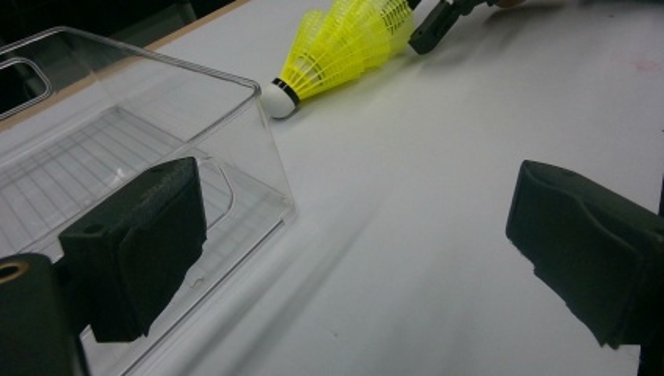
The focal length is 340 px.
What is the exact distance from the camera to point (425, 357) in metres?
0.131

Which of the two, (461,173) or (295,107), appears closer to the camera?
(461,173)

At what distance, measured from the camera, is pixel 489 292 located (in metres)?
0.146

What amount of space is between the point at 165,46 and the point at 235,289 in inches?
15.65

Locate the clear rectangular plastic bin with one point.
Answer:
[133, 148]

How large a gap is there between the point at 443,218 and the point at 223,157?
11.3 cm

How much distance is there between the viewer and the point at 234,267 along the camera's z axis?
176mm

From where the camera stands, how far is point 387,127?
0.785 ft

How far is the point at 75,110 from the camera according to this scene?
0.344 metres

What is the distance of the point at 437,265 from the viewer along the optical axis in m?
0.159

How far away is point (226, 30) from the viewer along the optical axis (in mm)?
440

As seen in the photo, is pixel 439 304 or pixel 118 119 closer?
pixel 439 304

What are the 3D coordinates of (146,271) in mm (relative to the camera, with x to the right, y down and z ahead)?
(-39, 18, 71)

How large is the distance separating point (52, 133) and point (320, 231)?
0.296 m

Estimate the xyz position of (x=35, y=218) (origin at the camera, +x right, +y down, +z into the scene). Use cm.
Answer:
(-20.4, 2.1, 23.1)

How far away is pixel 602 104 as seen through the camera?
22.2 centimetres

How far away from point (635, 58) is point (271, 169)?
0.284 m

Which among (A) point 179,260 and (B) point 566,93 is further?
(B) point 566,93
